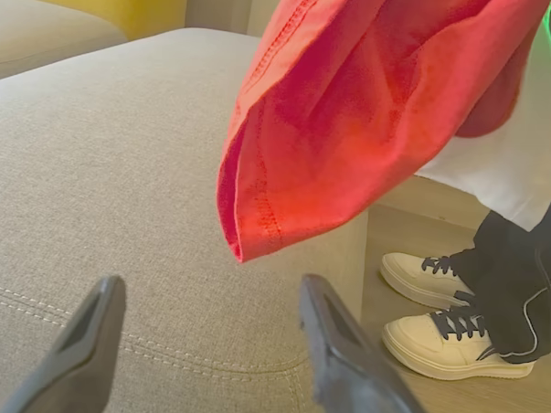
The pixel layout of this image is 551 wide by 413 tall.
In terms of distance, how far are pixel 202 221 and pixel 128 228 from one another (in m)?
0.06

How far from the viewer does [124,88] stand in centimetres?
58.2

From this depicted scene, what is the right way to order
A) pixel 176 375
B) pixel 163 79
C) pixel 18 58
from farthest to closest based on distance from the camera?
pixel 18 58 > pixel 163 79 > pixel 176 375

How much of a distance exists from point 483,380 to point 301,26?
0.86 meters

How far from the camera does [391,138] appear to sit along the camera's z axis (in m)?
0.20

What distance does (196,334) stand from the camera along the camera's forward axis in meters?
0.30

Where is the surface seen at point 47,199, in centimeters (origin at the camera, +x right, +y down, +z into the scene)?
(-19.1, -0.6, 35.6)

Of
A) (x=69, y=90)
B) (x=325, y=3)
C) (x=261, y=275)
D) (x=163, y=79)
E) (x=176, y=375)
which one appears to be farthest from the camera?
(x=163, y=79)

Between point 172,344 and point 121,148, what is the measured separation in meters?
0.23

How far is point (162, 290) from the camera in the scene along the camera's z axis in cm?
31.4

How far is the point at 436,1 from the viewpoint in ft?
0.64

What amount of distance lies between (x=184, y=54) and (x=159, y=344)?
0.63 m

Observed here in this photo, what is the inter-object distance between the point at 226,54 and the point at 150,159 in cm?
48.4

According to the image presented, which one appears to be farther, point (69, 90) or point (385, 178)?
point (69, 90)

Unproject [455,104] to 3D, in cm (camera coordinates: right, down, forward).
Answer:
(7.2, -4.1, 19.2)

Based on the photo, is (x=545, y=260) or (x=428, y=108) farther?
(x=545, y=260)

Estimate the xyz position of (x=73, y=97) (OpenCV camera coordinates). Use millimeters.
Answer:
(-245, -133, 527)

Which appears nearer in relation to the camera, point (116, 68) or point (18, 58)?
point (116, 68)

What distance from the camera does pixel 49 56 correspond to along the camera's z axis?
2.839 ft

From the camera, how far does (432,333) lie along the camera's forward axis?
2.683 feet

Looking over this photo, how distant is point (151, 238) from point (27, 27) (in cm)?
77.3

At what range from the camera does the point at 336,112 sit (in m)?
0.20

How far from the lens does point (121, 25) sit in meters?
1.15
